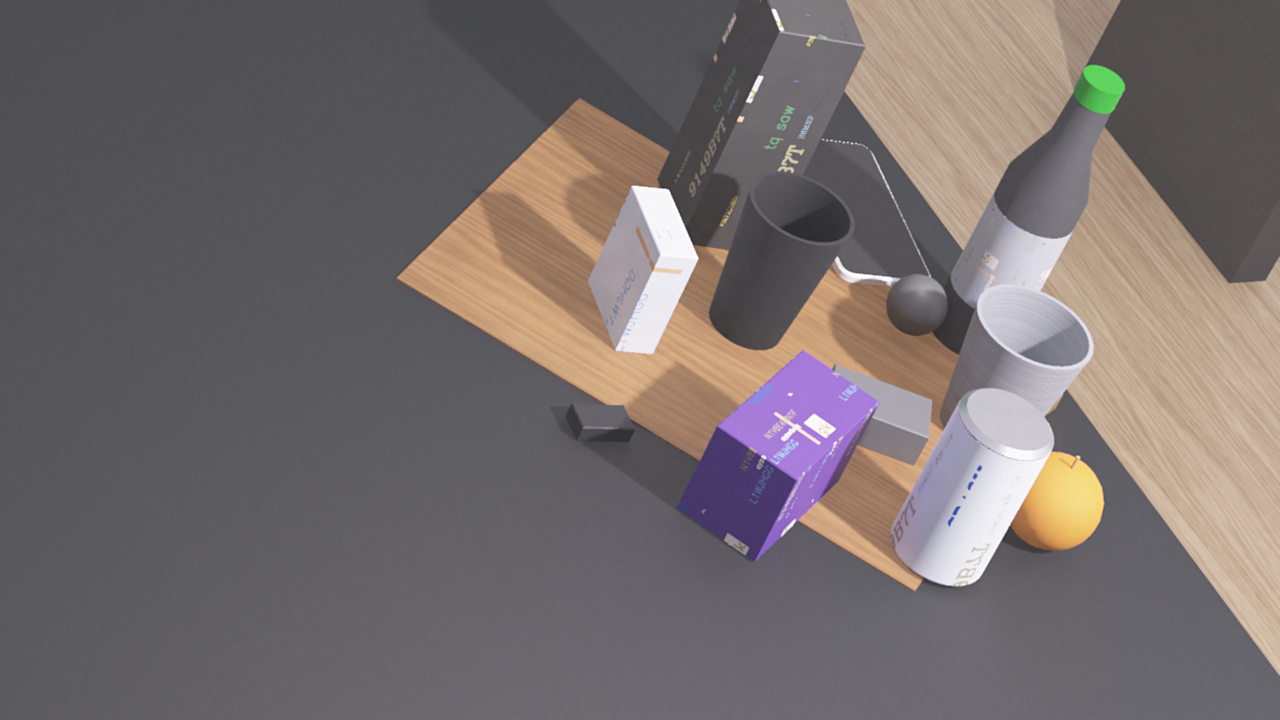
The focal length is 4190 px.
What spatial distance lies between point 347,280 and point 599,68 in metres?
0.373

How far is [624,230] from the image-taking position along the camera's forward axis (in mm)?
2783

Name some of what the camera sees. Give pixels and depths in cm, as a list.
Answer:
- phone (874, 213): 300.2 cm

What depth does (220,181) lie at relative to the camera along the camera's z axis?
2.768 meters

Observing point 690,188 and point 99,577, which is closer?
point 99,577

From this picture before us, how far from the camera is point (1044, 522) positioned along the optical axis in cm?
275.1

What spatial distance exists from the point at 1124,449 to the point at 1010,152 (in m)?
0.456

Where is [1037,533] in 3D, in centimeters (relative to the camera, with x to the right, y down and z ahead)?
(26.1, 11.4, 275.8)

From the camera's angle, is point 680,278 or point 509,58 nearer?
point 680,278

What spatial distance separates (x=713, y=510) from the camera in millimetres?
2665

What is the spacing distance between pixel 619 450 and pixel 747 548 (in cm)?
11.0

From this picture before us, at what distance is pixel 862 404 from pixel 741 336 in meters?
0.150

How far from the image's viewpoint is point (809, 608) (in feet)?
8.706

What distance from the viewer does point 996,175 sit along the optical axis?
433.0 centimetres

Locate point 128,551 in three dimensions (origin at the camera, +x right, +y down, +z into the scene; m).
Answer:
(-0.301, 0.113, 2.465)

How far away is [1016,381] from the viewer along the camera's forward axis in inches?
109.82

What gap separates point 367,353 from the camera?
105.79 inches

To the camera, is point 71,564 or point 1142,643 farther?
point 1142,643
